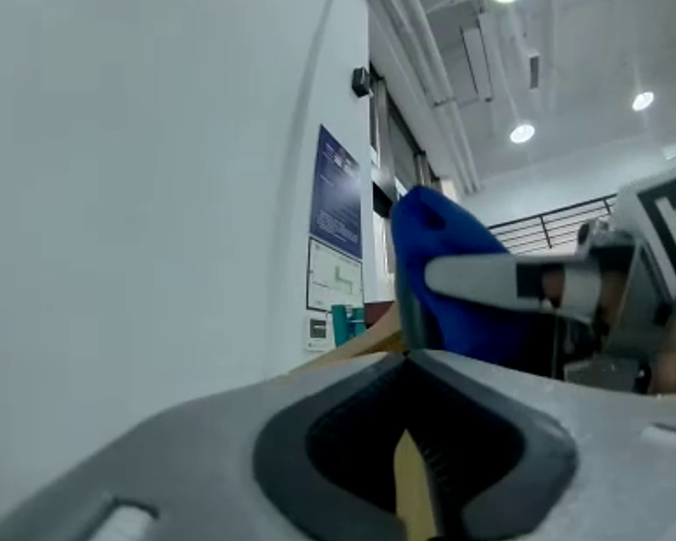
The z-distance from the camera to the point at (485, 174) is 537.2 centimetres.
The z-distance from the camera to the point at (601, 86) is 260.9 centimetres.
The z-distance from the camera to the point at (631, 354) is 8.1 centimetres.
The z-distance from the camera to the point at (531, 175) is 453.5 centimetres.
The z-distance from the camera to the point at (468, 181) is 508.8 centimetres.
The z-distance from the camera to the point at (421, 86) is 309.0 centimetres.
